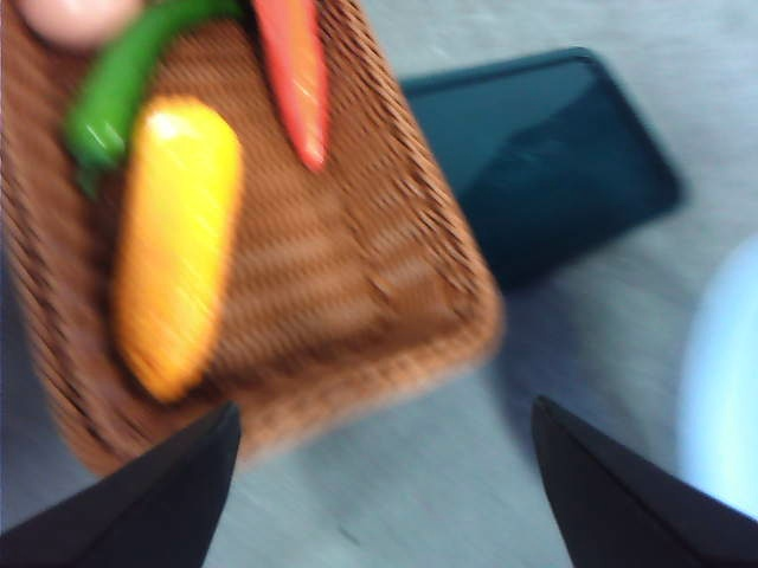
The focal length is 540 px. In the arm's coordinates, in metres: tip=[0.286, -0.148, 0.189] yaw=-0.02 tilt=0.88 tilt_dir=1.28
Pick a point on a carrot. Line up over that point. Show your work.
Carrot: at (294, 72)
Where the gripper would land: (283, 496)
Error right in the picture ≈ -0.021 m (measured parallel to the ground, though from here the point appears right of the landing spot)
Error up in the picture ≈ 0.220 m
Picture right, in the arm's axes = (cos(yaw), sin(yaw)) = (cos(-0.02), sin(-0.02)) = (1.000, -0.020)
Picture up, in the arm's axes = (-sin(yaw), cos(yaw)) = (0.020, 1.000)
Move = error right × picture right + error up × picture up = -0.021 × (1.000, -0.020) + 0.220 × (0.020, 1.000) = (-0.017, 0.220) m
Goal = tip + move = (0.286, -0.148) + (-0.017, 0.220) = (0.269, 0.072) m
Length of the move = √((-0.017)² + 0.220²) = 0.221 m
Lined up before moving (within 0.02 m)? 0.221 ≥ 0.02, so no
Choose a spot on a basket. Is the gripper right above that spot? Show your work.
Basket: at (402, 296)
Where the gripper would land: (283, 496)
Error right in the picture ≈ 0.052 m
Error up in the picture ≈ 0.103 m
Picture right, in the arm's axes = (cos(yaw), sin(yaw)) = (cos(-0.02), sin(-0.02)) = (1.000, -0.020)
Picture up, in the arm's axes = (-sin(yaw), cos(yaw)) = (0.020, 1.000)
Move = error right × picture right + error up × picture up = 0.052 × (1.000, -0.020) + 0.103 × (0.020, 1.000) = (0.054, 0.102) m
Goal = tip + move = (0.286, -0.148) + (0.054, 0.102) = (0.340, -0.046) m
Length of the move = √(0.054² + 0.102²) = 0.115 m
Lined up (within 0.02 m)? 0.115 ≥ 0.02, so no
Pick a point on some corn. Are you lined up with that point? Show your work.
Corn: at (178, 237)
Where the gripper would land: (283, 496)
Error right in the picture ≈ -0.064 m
Error up in the picture ≈ 0.098 m
Picture right, in the arm's axes = (cos(yaw), sin(yaw)) = (cos(-0.02), sin(-0.02)) = (1.000, -0.020)
Picture up, in the arm's axes = (-sin(yaw), cos(yaw)) = (0.020, 1.000)
Move = error right × picture right + error up × picture up = -0.064 × (1.000, -0.020) + 0.098 × (0.020, 1.000) = (-0.062, 0.099) m
Goal = tip + move = (0.286, -0.148) + (-0.062, 0.099) = (0.224, -0.049) m
Length of the move = √((-0.062)² + 0.099²) = 0.117 m
Lined up (within 0.02 m)? 0.117 ≥ 0.02, so no
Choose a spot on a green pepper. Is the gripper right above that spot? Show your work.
Green pepper: at (119, 89)
Where the gripper would land: (283, 496)
Error right in the picture ≈ -0.106 m
Error up in the picture ≈ 0.182 m
Picture right, in the arm's axes = (cos(yaw), sin(yaw)) = (cos(-0.02), sin(-0.02)) = (1.000, -0.020)
Picture up, in the arm's axes = (-sin(yaw), cos(yaw)) = (0.020, 1.000)
Move = error right × picture right + error up × picture up = -0.106 × (1.000, -0.020) + 0.182 × (0.020, 1.000) = (-0.102, 0.184) m
Goal = tip + move = (0.286, -0.148) + (-0.102, 0.184) = (0.184, 0.036) m
Length of the move = √((-0.102)² + 0.184²) = 0.210 m
Lined up (within 0.02 m)? 0.210 ≥ 0.02, so no
